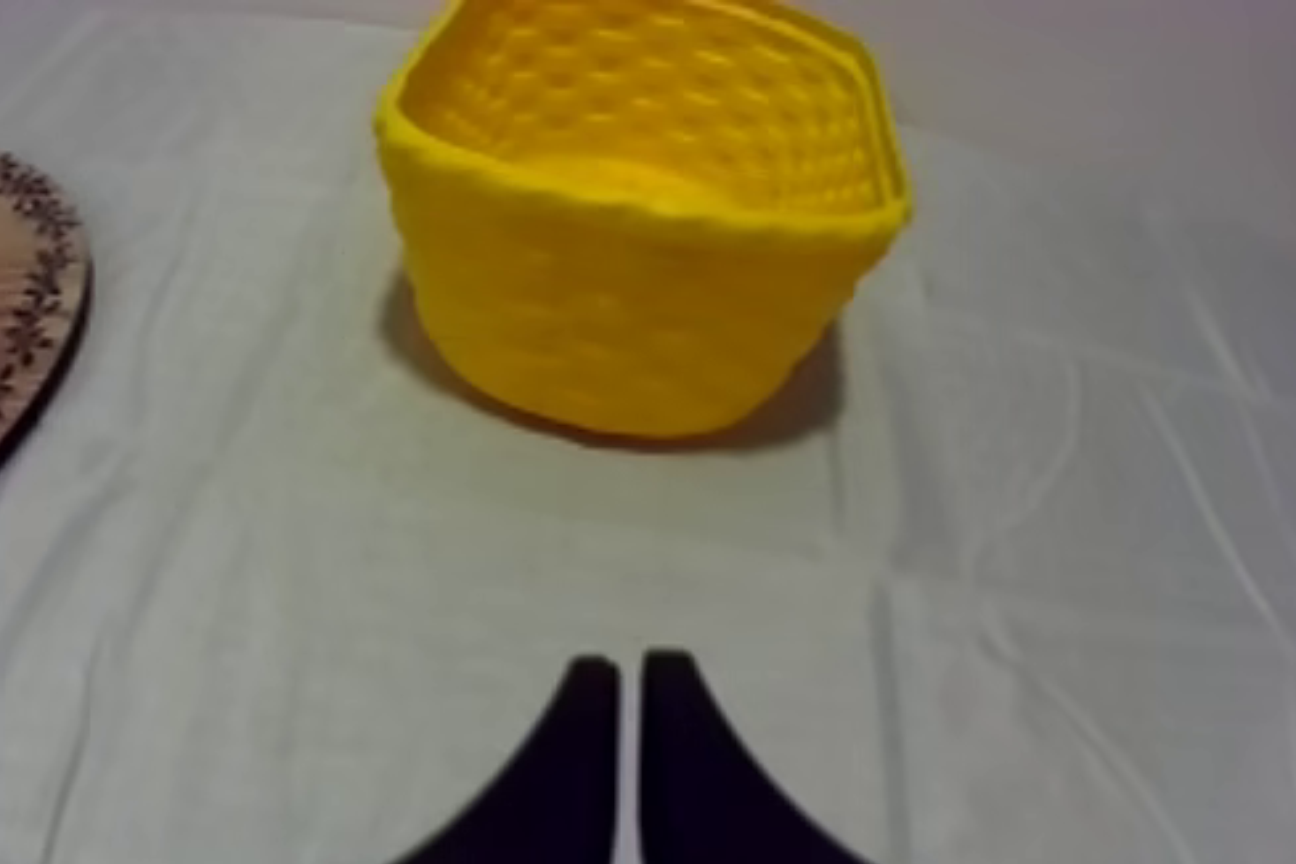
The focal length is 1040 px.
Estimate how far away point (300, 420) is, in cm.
35.2
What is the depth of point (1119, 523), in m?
0.41
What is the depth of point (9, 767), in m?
0.24
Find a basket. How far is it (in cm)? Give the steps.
Position in the image: (650, 319)
Edges: (393, 219), (910, 219)
Apparent size = 910 - 393 = 517 px
Real size ≈ 16.9 cm
Depth = focal length × real size / apparent size = 1040 × 16.9 / 517 = 34.0 cm
